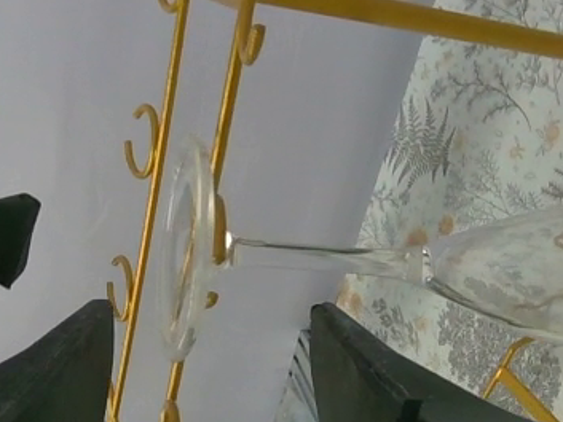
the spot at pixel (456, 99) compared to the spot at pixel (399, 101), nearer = spot at pixel (456, 99)
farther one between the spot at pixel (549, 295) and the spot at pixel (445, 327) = spot at pixel (445, 327)
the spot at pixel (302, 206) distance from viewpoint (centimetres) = 83
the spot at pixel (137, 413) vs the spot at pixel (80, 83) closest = spot at pixel (80, 83)
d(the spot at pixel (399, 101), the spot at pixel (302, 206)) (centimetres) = 18
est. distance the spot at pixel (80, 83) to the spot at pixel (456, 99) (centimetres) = 40
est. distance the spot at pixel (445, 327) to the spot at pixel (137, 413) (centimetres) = 52
